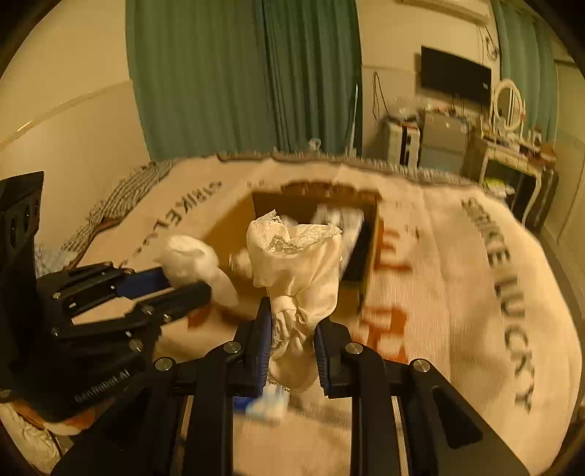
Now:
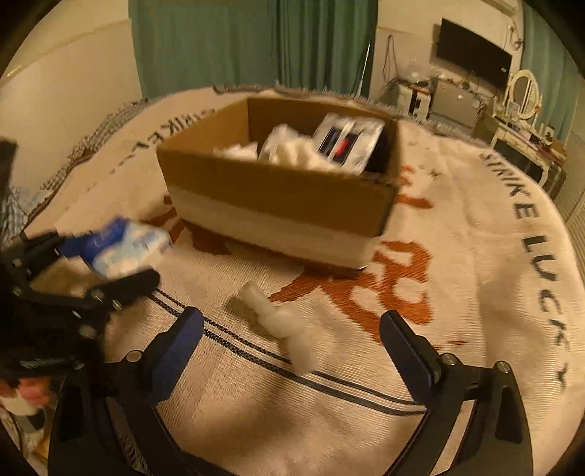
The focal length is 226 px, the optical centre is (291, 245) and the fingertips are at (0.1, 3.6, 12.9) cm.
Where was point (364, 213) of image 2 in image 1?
[345, 304]
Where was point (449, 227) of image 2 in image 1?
[427, 286]
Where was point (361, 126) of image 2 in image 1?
[345, 220]
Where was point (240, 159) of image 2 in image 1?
[249, 272]
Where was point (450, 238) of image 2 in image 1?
[427, 296]
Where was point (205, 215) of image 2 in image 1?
[233, 303]
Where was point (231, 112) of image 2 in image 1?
[240, 210]
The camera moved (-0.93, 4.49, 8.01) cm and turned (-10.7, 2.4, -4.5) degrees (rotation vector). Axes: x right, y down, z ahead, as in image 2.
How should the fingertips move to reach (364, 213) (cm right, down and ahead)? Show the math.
Same point in image 1: (345, 304)
Lens distortion: too large to triangulate
Estimated depth: about 14.7 cm
Right of the camera: about 5.0 cm
Down from the camera: about -2.2 cm
From the fingertips = (right, down, depth) - fingertips = (5.0, -2.2, 14.7) - (0.1, 3.6, 12.9) = (4.9, -5.8, 1.8) cm
Between the fingers? no
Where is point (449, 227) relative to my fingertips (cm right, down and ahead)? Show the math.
Same point in image 1: (427, 286)
Lens distortion: too large to triangulate
Estimated depth: about 23.8 cm
Right of the camera: about 20.3 cm
Down from the camera: about -2.3 cm
From the fingertips = (right, down, depth) - fingertips = (20.3, -2.3, 23.8) - (0.1, 3.6, 12.9) = (20.2, -5.9, 10.9) cm
Between the fingers? no
